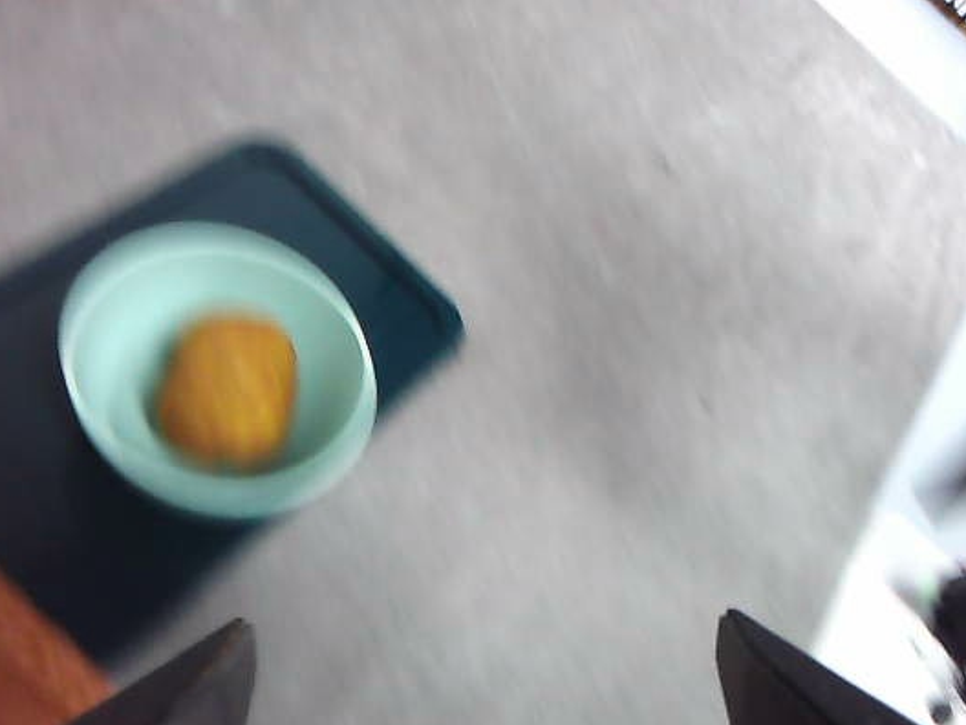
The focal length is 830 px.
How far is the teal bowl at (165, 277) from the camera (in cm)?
34.2
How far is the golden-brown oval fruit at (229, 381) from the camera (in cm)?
38.0
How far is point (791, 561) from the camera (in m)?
0.493
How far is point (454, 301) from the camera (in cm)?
48.0
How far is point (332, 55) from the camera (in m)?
0.528
